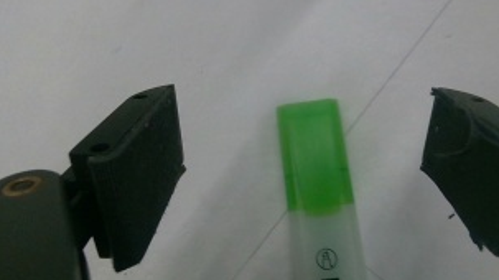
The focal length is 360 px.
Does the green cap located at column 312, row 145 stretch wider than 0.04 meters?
no
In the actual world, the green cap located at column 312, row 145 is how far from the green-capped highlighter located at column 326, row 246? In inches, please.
about 1.4 inches
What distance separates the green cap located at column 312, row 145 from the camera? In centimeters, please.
about 12.8 centimeters
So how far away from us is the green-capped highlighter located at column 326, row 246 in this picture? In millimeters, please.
about 121 millimeters
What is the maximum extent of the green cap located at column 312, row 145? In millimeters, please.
about 40 millimeters
